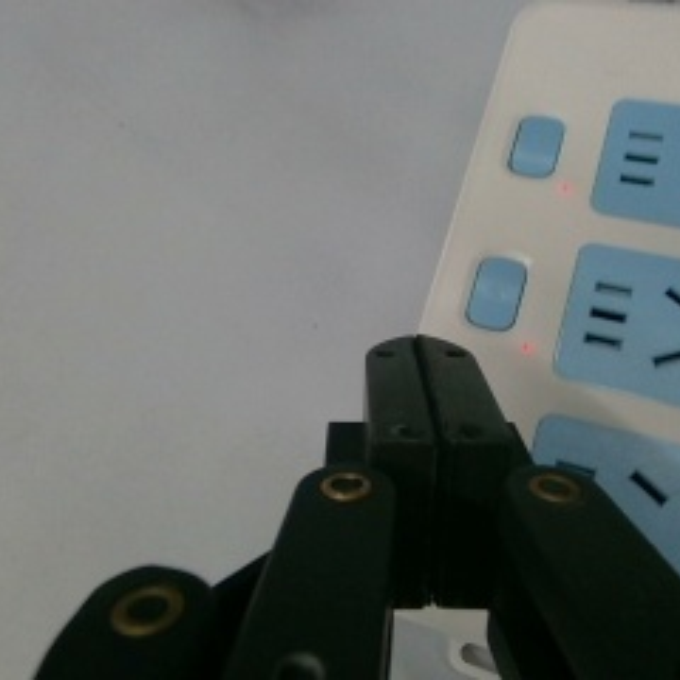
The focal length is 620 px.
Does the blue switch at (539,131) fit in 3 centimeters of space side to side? yes
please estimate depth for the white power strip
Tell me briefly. Around 13.8 centimeters.
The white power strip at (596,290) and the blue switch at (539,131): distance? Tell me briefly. That's roughly 4.5 centimeters.
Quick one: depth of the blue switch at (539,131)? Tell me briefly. Estimated at 15.5 centimeters.
